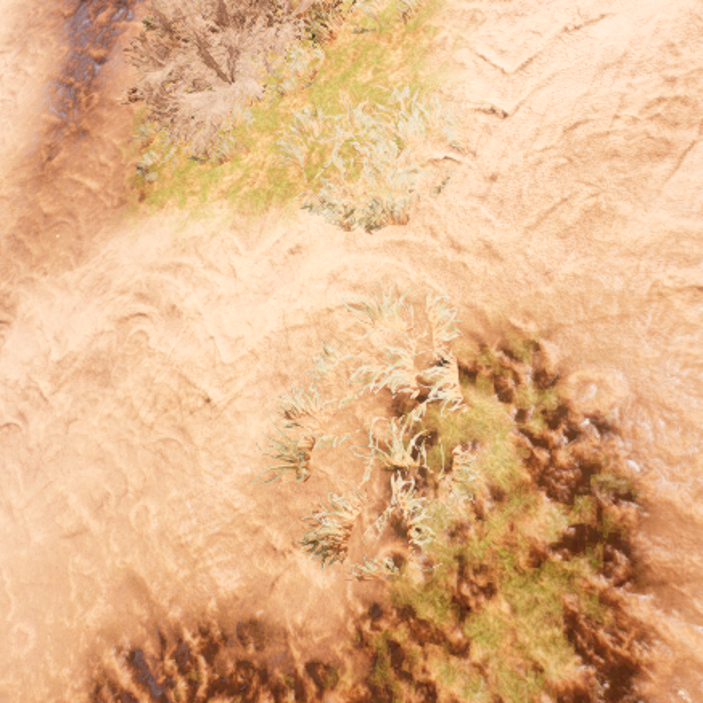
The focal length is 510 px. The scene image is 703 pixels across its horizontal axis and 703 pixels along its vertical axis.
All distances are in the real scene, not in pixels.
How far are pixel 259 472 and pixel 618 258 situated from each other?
1.79 metres

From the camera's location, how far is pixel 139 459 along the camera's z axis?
2837 millimetres

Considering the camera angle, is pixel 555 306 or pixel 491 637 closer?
pixel 491 637

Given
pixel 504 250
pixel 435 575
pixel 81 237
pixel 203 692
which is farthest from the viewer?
pixel 81 237

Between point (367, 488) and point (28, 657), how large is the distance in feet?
6.98

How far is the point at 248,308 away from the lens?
2.73m

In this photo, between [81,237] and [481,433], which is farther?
[81,237]

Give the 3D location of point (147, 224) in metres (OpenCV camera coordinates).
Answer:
(-1.28, -0.81, 3.25)

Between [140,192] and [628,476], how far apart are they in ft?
10.4

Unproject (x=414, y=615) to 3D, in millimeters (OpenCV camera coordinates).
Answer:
(238, 971, 1976)

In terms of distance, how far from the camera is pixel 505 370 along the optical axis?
2007mm

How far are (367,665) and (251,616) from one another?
0.56 meters

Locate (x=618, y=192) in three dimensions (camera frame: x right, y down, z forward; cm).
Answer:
(106, -63, 195)

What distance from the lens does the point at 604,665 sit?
1.66 meters

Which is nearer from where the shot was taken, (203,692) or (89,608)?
(203,692)

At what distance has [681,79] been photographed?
6.34 feet

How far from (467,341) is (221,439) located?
131 centimetres

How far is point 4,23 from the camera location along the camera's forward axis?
522 cm

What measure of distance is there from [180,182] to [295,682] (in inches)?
106

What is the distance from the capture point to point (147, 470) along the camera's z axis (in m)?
2.80

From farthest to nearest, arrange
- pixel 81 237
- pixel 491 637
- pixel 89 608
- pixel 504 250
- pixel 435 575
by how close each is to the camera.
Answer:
pixel 81 237 > pixel 89 608 > pixel 504 250 > pixel 435 575 > pixel 491 637

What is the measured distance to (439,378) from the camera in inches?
81.1

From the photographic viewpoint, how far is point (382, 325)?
2.30 metres
